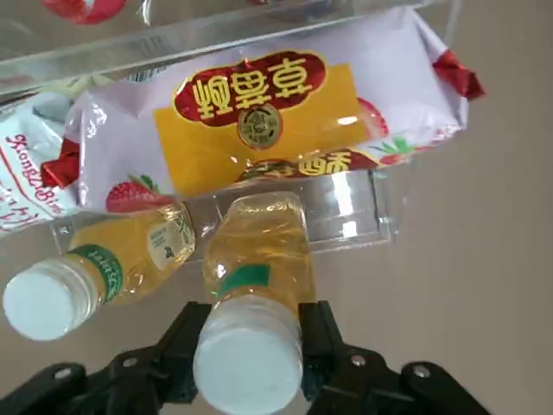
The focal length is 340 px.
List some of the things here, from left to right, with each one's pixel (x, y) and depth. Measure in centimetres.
1. clear plastic container: [344, 210], 31.4 cm
2. strawberry candy package: [376, 90], 13.0 cm

